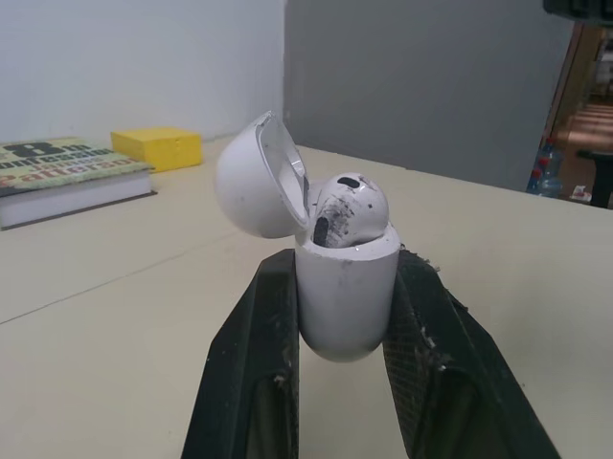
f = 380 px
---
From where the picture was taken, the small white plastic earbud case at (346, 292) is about 68 mm away.
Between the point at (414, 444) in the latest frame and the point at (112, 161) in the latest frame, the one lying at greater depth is the point at (112, 161) in the latest frame.
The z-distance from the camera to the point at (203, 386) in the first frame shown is 59 mm.
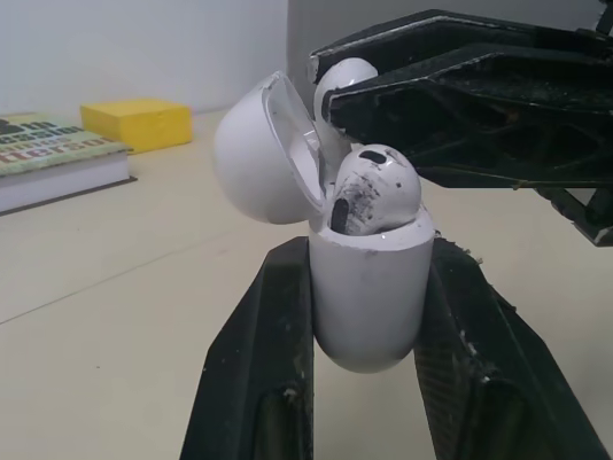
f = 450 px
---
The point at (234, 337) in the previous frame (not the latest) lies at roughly 63 mm from the camera.
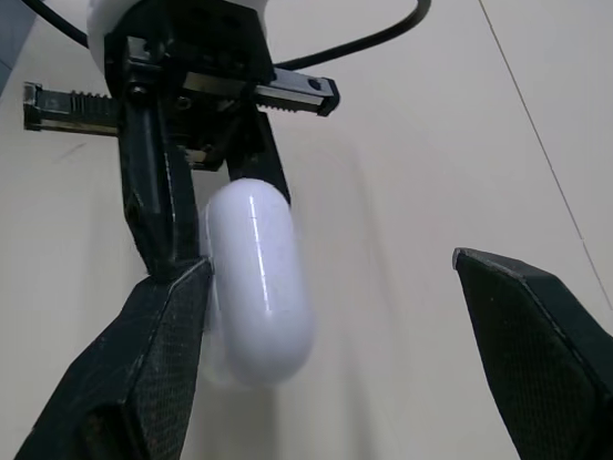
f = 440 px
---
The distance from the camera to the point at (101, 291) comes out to 194 mm.
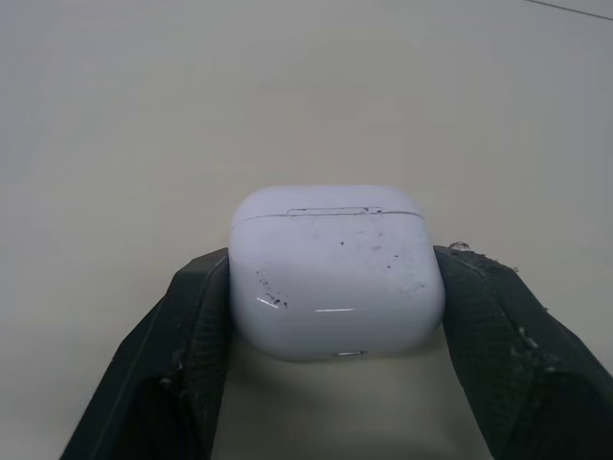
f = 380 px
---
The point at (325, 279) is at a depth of 80 mm.
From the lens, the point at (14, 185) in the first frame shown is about 391 mm away.
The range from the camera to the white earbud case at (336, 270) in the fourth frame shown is 81 mm.
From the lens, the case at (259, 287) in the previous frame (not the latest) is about 99 mm away.
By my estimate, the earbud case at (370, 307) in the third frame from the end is 70 mm from the camera.
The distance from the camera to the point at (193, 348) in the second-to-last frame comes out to 85 mm.
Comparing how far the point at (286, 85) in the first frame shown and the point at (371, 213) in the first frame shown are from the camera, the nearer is the point at (371, 213) in the first frame shown.
